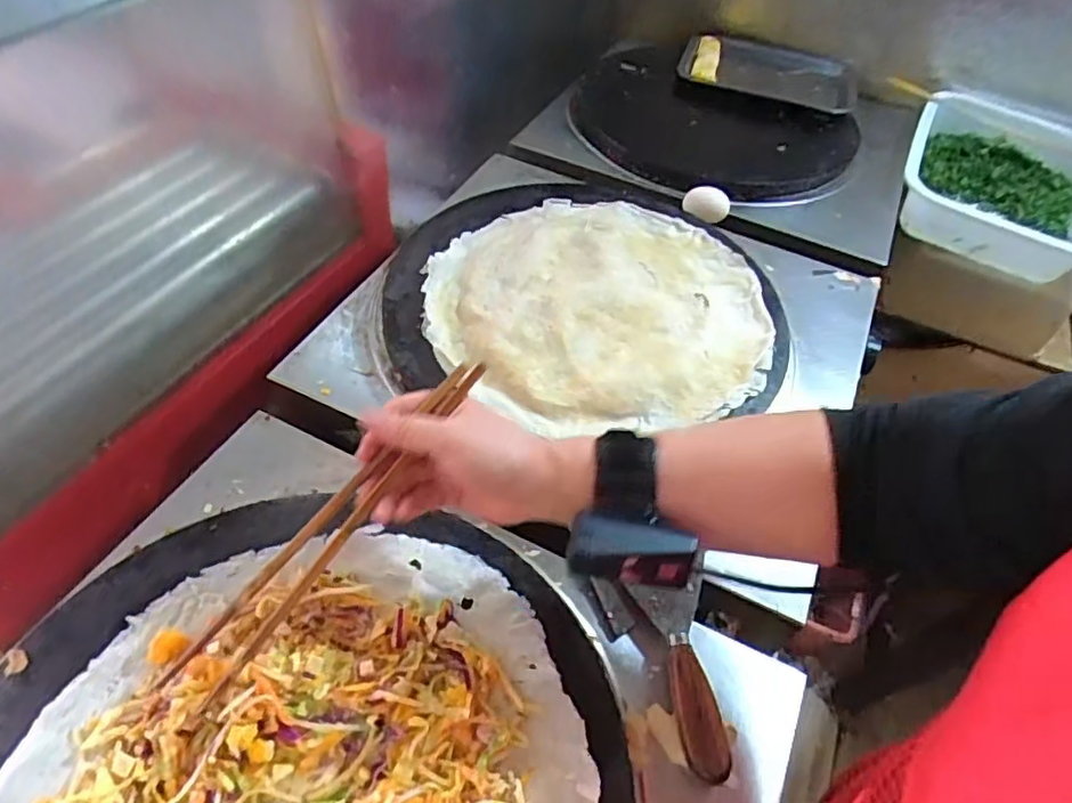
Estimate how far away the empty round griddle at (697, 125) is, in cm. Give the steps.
Edge pixels: (577, 83), (837, 178)
Actual span ≈ 39.1 cm
Span in the image = √((837 - 577)² + (178 - 83)²) = 277 px
Focal length ≈ 660 px
Depth = focal length × actual span / span in the image = 660 × 39.1 / 277 = 93.2 cm
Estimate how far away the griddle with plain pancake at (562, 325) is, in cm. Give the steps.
Edge pixels: (382, 310), (784, 310)
Actual span ≈ 39.8 cm
Span in the image = 784 - 382 = 402 px
Depth = focal length × actual span / span in the image = 660 × 39.8 / 402 = 65.3 cm
